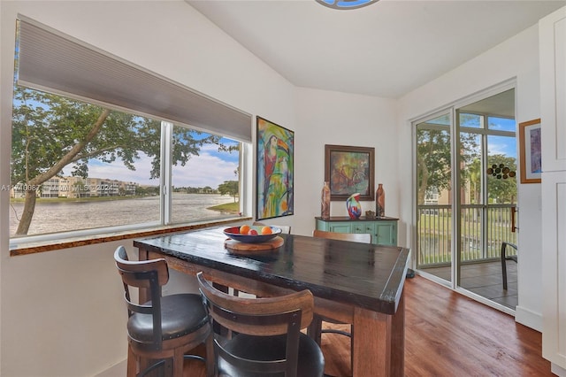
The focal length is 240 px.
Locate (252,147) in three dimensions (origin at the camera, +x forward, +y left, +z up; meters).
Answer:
(2.80, 0.36, 0.48)

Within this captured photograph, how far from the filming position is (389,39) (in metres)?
2.51

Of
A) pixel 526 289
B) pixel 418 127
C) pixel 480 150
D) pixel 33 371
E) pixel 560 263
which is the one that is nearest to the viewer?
pixel 33 371

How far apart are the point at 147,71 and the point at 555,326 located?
3326mm

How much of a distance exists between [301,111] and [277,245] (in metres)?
2.73

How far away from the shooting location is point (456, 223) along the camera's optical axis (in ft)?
10.3

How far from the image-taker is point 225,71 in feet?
7.93

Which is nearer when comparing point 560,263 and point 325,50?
point 560,263

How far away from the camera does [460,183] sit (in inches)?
124

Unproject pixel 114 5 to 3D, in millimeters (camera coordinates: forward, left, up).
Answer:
(1548, 1085, 1176)

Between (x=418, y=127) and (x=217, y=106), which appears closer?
(x=217, y=106)

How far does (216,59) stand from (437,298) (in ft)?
11.8

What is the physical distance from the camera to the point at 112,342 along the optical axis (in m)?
1.57

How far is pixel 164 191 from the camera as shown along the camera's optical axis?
2012mm

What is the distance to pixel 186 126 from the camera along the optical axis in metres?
2.05

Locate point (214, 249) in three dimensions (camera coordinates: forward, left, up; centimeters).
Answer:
(140, 40, -35)

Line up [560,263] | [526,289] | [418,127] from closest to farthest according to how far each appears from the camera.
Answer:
[560,263] < [526,289] < [418,127]

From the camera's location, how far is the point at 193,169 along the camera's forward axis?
223 centimetres

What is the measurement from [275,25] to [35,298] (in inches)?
105

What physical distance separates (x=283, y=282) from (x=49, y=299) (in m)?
1.33

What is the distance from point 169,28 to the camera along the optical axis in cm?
189

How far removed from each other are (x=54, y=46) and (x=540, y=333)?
4.17m

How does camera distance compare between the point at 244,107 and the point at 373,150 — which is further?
the point at 373,150
